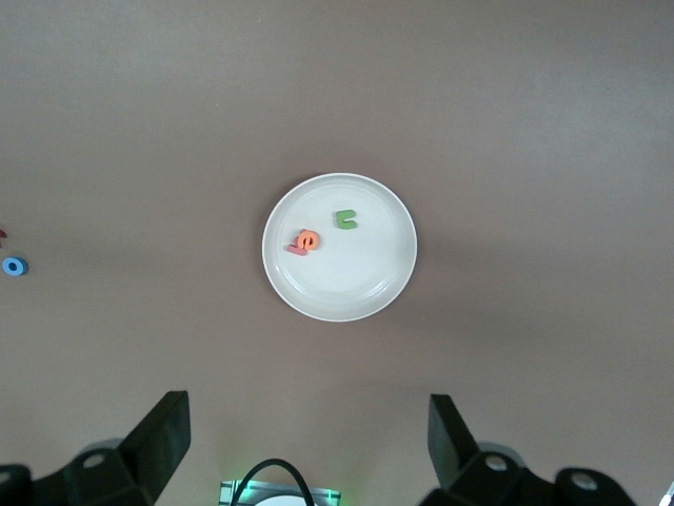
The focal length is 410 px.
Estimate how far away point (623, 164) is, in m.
0.531
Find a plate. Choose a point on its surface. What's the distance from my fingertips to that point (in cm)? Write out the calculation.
Where the fingertips would meet: pixel (312, 403), depth ≈ 16.4 cm
Plate: pixel (344, 279), depth ≈ 55.6 cm
Forward = object depth − fingertip depth = 55.6 − 16.4 = 39.2 cm
Right of the fingertips ≈ 1.8 cm
Down from the fingertips ≈ -2.5 cm
Distance = √(forward² + right² + down²) = √(39.2² + 1.8² + (-2.5)²) = 39.3 cm
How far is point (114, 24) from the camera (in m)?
0.453
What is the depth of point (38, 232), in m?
0.518
